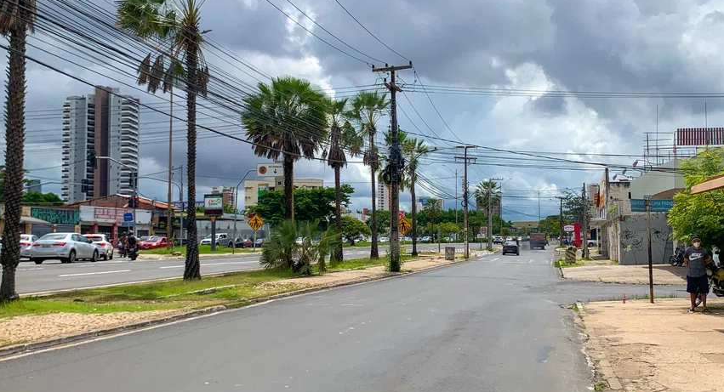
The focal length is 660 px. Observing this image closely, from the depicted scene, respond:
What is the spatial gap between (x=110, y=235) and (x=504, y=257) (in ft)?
143

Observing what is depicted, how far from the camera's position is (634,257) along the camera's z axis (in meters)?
39.5

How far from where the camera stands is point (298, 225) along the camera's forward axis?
26519 millimetres

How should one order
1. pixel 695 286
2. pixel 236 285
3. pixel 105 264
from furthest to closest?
1. pixel 105 264
2. pixel 236 285
3. pixel 695 286

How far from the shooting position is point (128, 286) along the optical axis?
2028 centimetres

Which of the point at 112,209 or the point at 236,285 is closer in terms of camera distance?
the point at 236,285

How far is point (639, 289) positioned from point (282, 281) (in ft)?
41.4

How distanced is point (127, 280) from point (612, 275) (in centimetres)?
2031

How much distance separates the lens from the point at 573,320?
14.1m

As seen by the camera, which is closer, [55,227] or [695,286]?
[695,286]

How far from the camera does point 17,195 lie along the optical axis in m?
14.9

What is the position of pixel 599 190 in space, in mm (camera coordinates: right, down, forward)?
(26395, -660, 71680)

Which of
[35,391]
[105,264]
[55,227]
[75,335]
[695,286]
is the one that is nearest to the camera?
[35,391]

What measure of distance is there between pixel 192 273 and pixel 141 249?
3850 cm

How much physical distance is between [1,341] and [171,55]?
43.9 ft

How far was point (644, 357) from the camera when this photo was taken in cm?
925

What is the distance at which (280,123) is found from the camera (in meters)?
30.1

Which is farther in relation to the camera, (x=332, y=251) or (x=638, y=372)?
(x=332, y=251)

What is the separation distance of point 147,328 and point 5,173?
18.7 feet

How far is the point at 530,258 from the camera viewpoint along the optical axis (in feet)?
178

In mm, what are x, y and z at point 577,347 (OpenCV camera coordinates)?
(3523, 2479, 10536)

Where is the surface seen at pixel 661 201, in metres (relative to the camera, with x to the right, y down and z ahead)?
(14.70, 0.29, 31.50)

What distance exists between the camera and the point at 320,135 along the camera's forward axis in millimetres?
33402
